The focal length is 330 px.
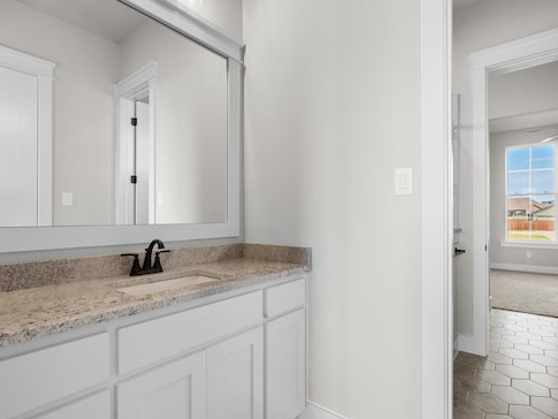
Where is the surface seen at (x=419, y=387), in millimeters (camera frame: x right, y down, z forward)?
(648, 819, 1451)

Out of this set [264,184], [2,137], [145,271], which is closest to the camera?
[2,137]

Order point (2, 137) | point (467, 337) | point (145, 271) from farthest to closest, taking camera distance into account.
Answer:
point (467, 337) → point (145, 271) → point (2, 137)

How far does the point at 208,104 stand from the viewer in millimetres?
2123

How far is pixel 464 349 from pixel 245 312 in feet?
7.80

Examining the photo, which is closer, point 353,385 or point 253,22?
point 353,385

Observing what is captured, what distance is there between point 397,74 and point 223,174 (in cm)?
118

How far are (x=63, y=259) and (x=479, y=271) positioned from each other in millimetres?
2978

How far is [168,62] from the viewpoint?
1903 mm

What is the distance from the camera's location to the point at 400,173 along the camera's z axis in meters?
1.53

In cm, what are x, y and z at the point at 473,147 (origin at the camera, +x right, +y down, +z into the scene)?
(172, -54, 281)

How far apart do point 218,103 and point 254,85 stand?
266 mm

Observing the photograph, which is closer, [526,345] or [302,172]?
[302,172]

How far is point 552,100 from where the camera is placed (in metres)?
4.18

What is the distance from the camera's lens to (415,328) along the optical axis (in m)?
1.47

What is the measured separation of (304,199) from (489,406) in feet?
5.72

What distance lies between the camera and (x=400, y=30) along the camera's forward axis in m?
1.55

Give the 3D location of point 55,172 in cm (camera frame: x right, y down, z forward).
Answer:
(-95, -16, 148)

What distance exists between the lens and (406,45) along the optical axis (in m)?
1.53

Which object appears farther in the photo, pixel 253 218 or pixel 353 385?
pixel 253 218

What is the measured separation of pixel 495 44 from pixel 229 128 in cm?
244

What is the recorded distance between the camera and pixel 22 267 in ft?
4.38

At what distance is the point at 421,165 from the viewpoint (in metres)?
1.46
